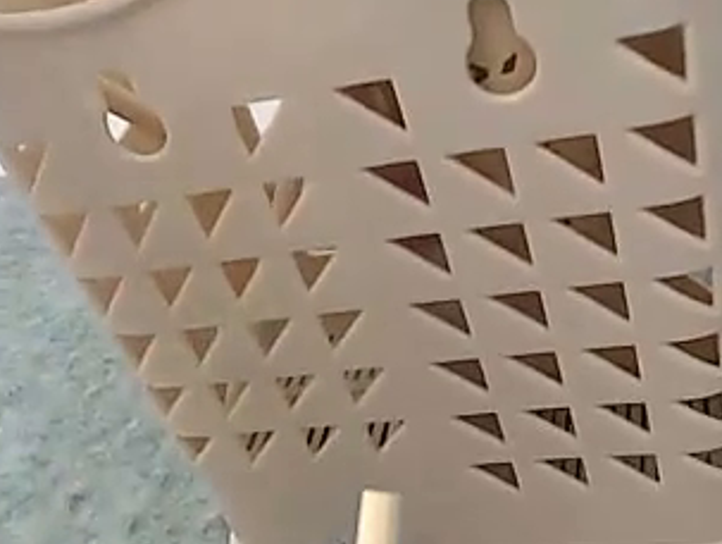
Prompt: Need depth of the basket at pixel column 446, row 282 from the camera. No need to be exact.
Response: 204mm

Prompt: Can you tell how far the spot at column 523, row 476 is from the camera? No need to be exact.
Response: 230mm

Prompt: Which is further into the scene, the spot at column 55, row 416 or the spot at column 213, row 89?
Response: the spot at column 55, row 416

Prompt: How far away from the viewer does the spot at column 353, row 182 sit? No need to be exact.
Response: 197mm

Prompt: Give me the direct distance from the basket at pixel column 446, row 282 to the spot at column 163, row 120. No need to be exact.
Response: 59mm

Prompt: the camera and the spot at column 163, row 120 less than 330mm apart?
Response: yes

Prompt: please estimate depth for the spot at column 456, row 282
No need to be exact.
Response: 204mm

